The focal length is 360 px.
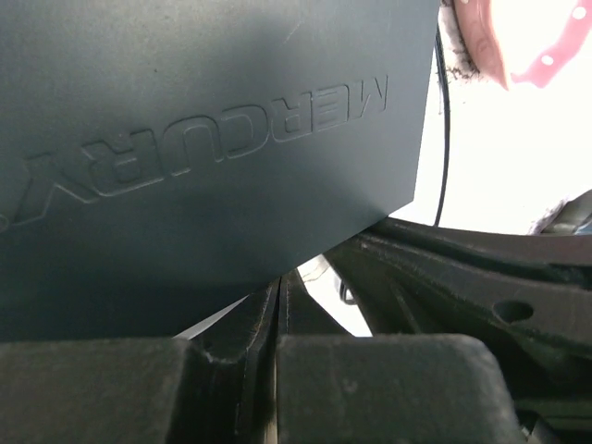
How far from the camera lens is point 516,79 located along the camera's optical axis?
0.636 feet

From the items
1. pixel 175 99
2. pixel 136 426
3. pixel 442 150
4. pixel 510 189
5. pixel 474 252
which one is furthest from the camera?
pixel 510 189

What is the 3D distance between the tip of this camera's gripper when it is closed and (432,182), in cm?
11.7

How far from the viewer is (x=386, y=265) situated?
0.434ft

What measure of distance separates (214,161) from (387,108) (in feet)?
0.201

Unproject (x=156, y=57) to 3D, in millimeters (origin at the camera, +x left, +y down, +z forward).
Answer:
(25, -30, 64)

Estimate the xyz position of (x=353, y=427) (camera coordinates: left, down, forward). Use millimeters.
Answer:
(-5, 17, 30)

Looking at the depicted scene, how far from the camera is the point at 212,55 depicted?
0.071 meters

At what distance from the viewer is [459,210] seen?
0.256 m

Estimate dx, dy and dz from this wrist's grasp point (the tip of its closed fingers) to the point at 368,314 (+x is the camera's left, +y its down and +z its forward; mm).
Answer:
(-36, 18, 5)

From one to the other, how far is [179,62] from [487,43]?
15.2cm

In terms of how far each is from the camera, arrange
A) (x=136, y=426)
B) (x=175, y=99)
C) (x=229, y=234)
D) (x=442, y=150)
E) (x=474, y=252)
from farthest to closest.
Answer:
(x=442, y=150)
(x=474, y=252)
(x=229, y=234)
(x=175, y=99)
(x=136, y=426)

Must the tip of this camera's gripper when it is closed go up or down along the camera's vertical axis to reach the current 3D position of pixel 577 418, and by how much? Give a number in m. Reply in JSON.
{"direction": "down", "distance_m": 0.030}

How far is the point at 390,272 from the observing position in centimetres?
13.3

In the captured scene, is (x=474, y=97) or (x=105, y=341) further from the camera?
(x=474, y=97)

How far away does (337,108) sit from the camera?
0.099 metres

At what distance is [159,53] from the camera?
0.064 m

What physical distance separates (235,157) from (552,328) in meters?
0.088

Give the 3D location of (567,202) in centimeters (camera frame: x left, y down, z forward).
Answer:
(-36.4, -3.3, 48.5)

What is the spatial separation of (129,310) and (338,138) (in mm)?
70

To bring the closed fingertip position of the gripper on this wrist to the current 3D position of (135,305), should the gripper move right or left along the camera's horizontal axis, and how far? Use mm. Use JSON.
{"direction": "left", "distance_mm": 31}

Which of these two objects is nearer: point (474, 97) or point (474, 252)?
point (474, 252)

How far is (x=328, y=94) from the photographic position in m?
0.095

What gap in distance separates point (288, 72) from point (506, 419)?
0.254 feet

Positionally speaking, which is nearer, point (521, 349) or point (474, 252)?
point (521, 349)

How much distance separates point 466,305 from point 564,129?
0.351m

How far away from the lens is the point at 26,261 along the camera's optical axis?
2.51 inches
